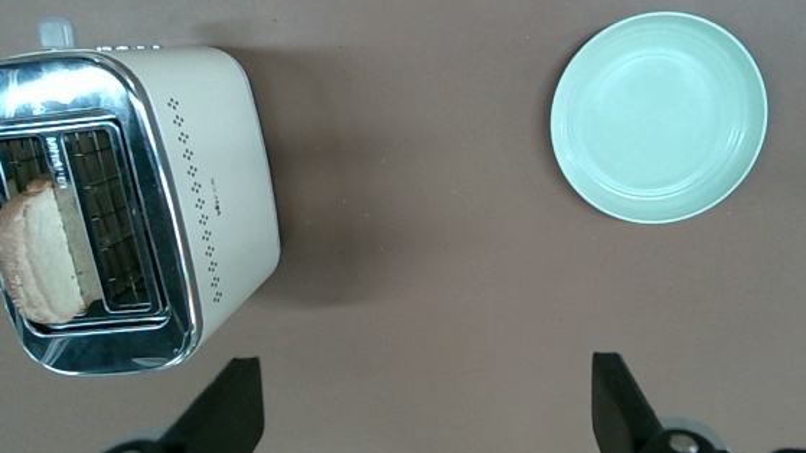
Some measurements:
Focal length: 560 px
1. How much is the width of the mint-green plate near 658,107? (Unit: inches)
roughly 7.8 inches
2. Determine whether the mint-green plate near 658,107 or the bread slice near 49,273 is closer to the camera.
The bread slice, I think.
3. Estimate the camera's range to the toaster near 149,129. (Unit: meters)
Somewhere near 0.389 meters.
